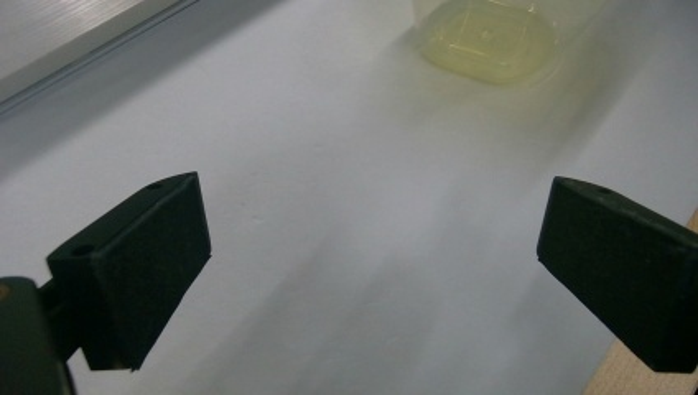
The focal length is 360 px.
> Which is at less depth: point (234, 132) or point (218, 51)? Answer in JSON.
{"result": "point (234, 132)"}
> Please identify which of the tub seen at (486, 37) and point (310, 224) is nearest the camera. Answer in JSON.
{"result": "point (310, 224)"}
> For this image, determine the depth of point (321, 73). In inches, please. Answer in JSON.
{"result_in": 7.3}
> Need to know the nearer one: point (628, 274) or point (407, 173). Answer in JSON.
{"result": "point (628, 274)"}
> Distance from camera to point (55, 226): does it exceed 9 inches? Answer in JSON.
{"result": false}
